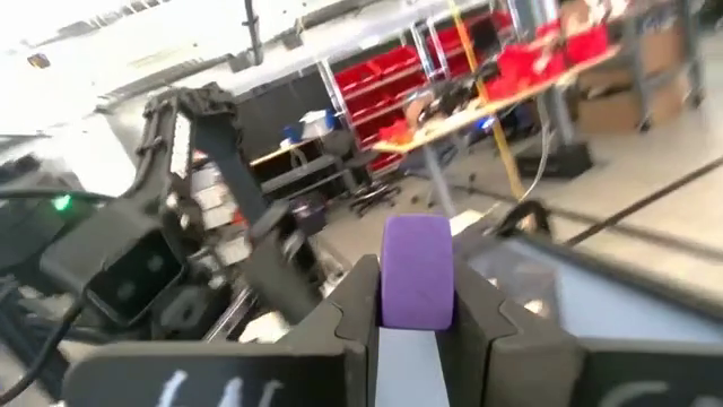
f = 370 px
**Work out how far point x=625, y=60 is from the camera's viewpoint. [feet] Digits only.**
9.7

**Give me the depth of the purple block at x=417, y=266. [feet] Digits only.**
0.3

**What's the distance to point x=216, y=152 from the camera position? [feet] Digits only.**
1.7

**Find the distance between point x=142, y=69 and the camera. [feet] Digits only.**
12.1

